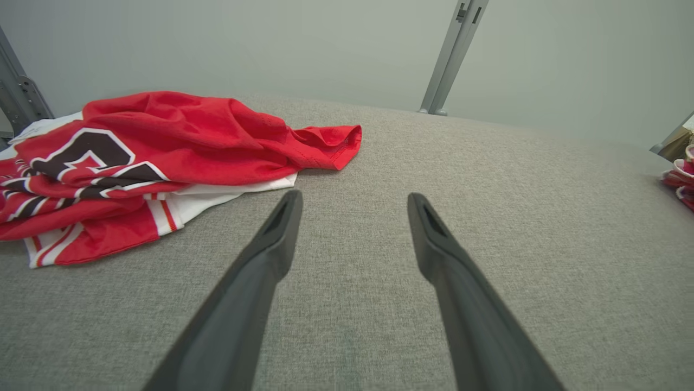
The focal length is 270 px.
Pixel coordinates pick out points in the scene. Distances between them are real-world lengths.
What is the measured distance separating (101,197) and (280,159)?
12.1 centimetres

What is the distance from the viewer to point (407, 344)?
0.158 metres

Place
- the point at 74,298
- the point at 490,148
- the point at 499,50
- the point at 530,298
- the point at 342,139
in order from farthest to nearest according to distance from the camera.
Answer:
the point at 499,50, the point at 490,148, the point at 342,139, the point at 530,298, the point at 74,298

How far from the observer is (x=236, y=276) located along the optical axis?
0.070 metres

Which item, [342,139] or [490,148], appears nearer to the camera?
[342,139]

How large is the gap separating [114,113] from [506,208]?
1.095 ft

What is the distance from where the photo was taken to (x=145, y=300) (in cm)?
15.1

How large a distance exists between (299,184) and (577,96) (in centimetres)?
84.8

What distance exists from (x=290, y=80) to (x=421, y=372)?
1.866ft

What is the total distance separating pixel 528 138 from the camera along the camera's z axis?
0.383 m

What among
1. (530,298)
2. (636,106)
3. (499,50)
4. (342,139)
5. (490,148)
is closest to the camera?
(530,298)

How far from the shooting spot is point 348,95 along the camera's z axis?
2.090 feet

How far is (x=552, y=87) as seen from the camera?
0.673 metres

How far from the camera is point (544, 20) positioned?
569 millimetres

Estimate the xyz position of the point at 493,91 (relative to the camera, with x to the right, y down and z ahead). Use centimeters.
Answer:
(39.0, -25.4, 68.4)

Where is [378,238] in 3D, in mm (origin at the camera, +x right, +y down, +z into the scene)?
(26, 39, 206)

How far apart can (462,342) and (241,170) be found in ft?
0.599

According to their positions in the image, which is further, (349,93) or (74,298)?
(349,93)

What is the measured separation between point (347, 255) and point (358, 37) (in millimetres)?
503

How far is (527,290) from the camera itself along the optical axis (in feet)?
0.636

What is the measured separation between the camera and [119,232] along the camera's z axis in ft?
0.540

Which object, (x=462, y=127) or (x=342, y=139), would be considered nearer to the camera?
(x=342, y=139)

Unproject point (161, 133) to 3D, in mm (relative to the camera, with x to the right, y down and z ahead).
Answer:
(-123, -36, 173)
